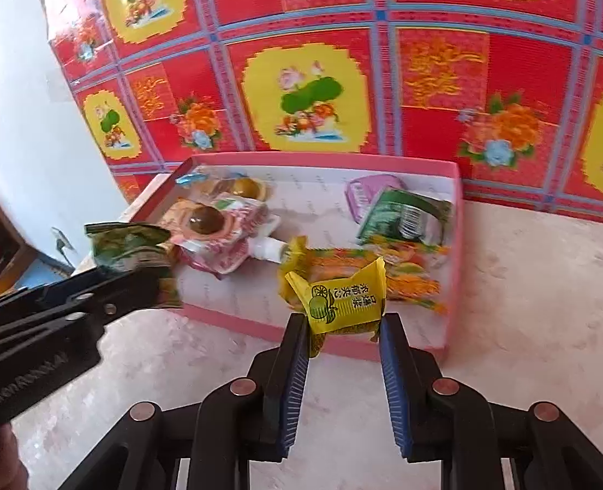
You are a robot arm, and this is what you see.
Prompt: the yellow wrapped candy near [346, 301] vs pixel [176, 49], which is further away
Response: Pixel [176, 49] sits farther back.

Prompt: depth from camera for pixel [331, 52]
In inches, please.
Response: Approximately 8.9 inches.

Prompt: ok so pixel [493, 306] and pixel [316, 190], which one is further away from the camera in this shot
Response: Pixel [316, 190], it's more distant.

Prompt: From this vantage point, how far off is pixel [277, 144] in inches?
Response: The camera is 12.4 inches from pixel [277, 144].

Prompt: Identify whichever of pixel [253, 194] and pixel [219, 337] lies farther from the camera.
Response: Pixel [253, 194] is the more distant one.

